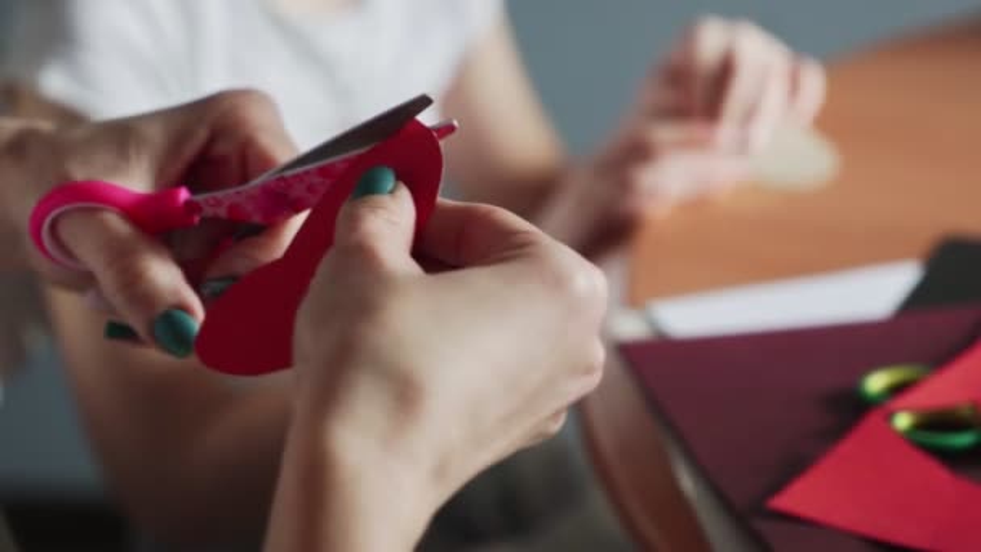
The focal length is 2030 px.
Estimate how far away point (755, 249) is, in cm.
91.7
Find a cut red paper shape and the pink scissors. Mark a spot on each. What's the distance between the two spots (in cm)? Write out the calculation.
Cut red paper shape: pixel (286, 281), depth: about 63.1 cm
Pink scissors: pixel (228, 202), depth: about 67.6 cm
Offset across the image: about 3.5 cm
Depth offset = 67.6 - 63.1 = 4.5 cm
Total distance = sqrt(offset across the image^2 + depth offset^2) = sqrt(3.5^2 + 4.5^2) = 5.7 cm
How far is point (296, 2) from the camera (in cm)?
101.4
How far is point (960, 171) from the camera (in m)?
0.979
